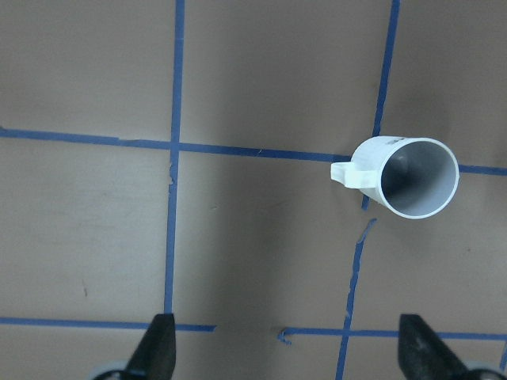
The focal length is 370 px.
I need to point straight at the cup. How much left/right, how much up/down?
Right: 174mm and up: 45mm.

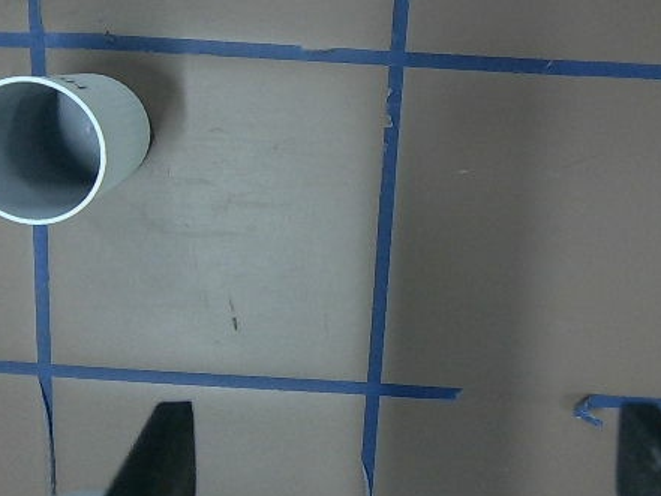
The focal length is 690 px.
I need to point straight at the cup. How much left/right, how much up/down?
Left: 221mm and up: 40mm.

